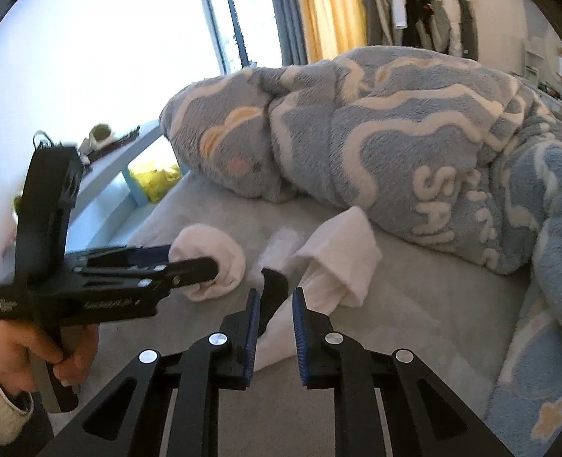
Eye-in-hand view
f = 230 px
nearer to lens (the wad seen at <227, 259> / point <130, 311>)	point <130, 311>
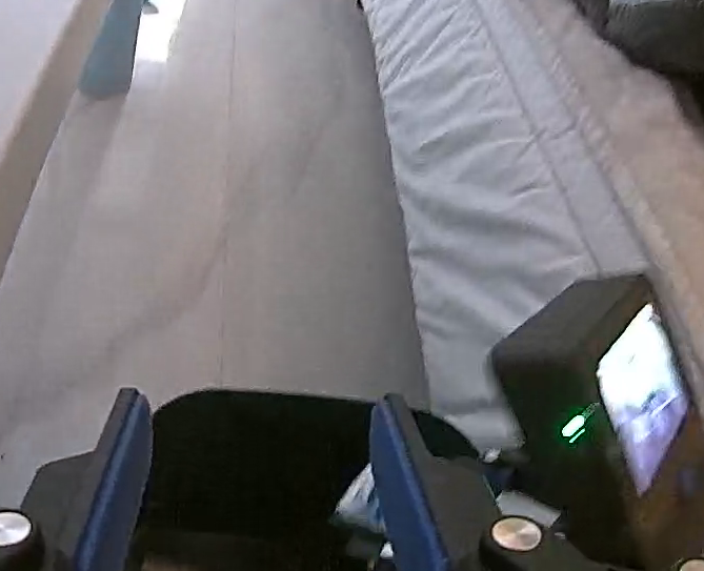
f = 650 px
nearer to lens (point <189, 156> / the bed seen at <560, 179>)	bed seen at <560, 179>
